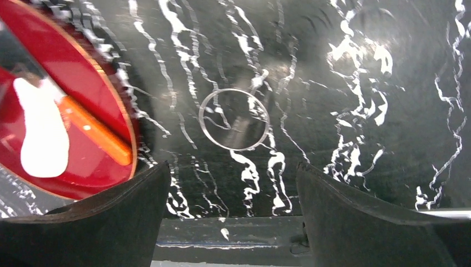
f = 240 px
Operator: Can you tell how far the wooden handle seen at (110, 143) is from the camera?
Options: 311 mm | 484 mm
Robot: 311 mm
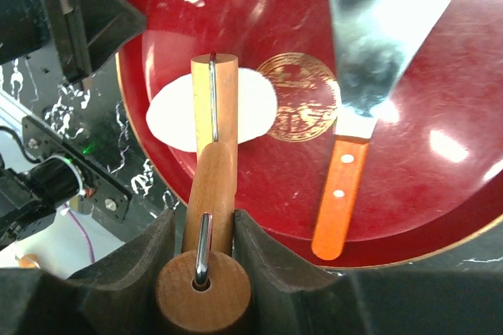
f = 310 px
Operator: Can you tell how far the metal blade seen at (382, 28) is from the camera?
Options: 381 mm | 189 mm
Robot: 189 mm
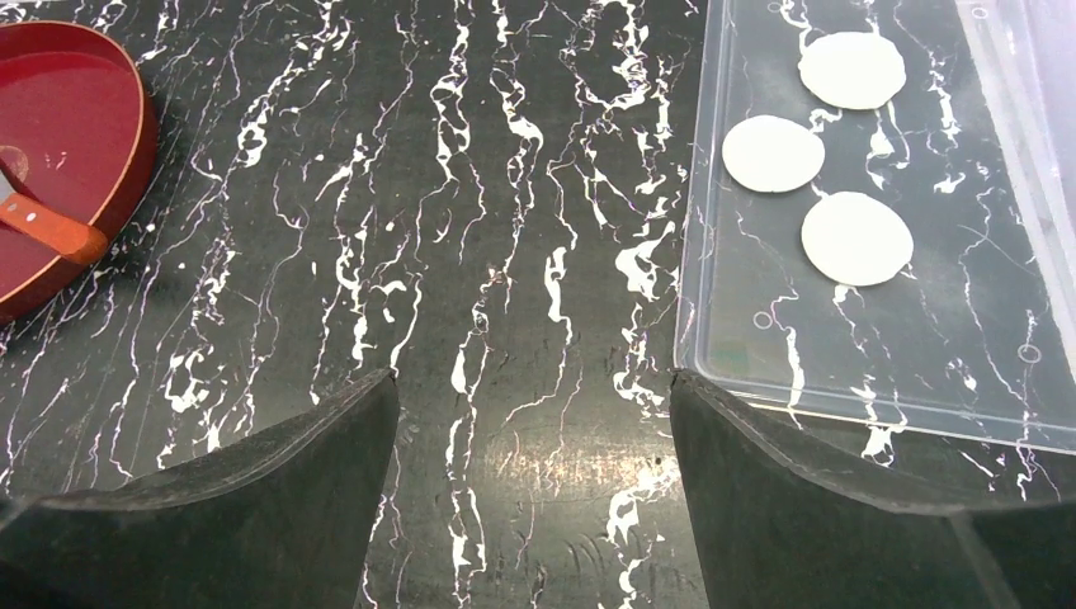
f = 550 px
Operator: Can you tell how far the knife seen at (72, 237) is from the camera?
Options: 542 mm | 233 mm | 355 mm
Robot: 355 mm
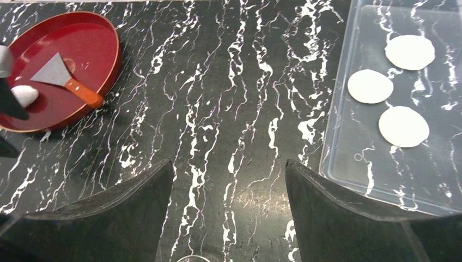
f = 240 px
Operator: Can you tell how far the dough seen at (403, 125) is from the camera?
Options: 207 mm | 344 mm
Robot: 344 mm
